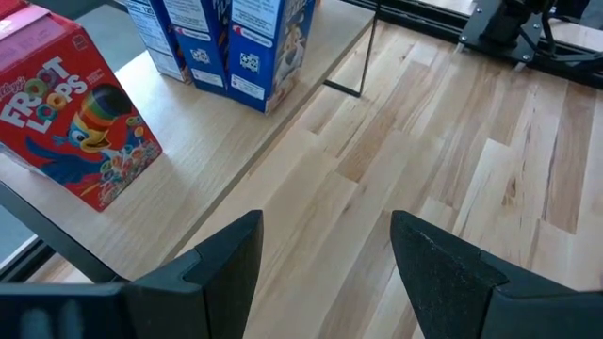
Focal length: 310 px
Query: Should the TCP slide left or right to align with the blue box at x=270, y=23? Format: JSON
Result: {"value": "left"}
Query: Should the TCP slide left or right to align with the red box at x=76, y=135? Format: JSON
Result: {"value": "left"}
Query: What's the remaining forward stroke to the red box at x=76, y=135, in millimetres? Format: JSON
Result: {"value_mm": 96}
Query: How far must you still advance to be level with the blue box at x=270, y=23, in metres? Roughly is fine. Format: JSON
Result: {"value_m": 0.15}
